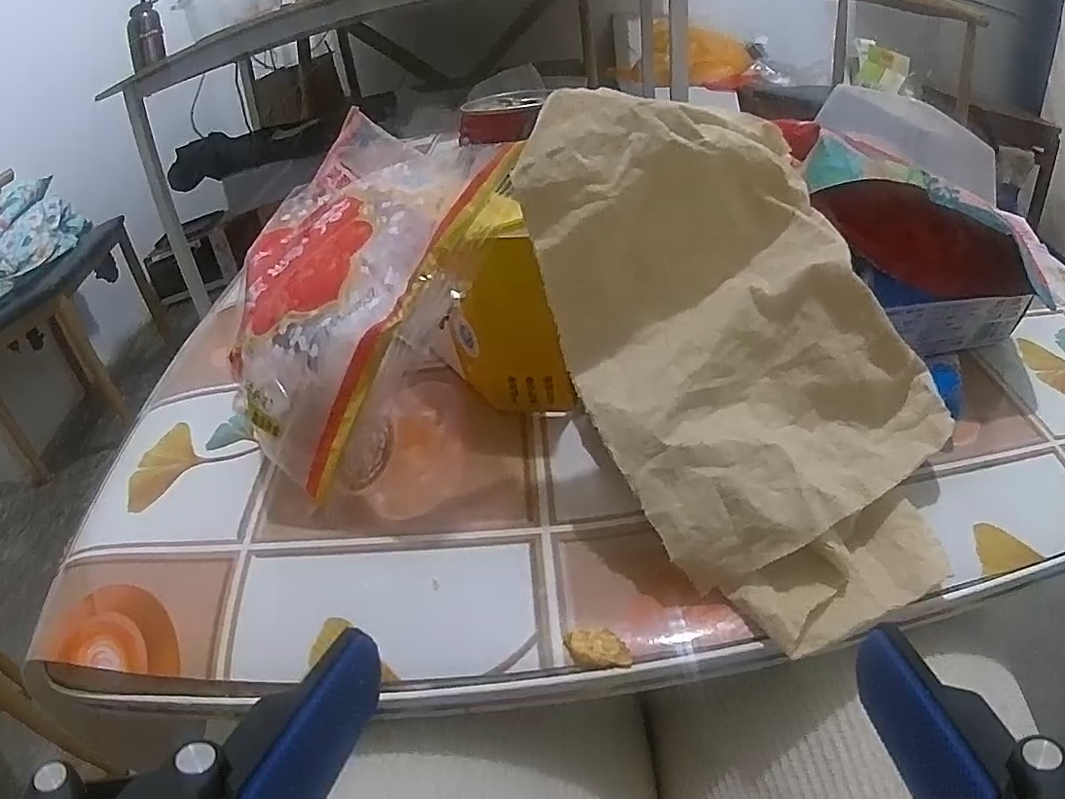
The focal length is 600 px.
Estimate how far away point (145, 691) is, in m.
0.13
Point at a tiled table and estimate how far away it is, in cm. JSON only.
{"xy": [386, 568], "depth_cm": 17.1}
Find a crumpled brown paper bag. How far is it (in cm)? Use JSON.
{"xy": [717, 354], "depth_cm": 17.2}
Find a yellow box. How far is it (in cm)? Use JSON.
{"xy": [513, 325], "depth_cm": 20.2}
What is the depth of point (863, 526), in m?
0.18
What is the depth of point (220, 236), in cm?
139.9
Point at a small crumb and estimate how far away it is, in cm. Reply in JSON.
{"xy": [596, 648], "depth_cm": 15.7}
